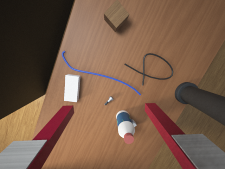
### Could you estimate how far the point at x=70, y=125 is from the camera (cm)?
46.2 cm

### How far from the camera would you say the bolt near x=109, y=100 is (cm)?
43.0 cm

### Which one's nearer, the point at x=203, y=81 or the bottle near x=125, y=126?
the bottle near x=125, y=126

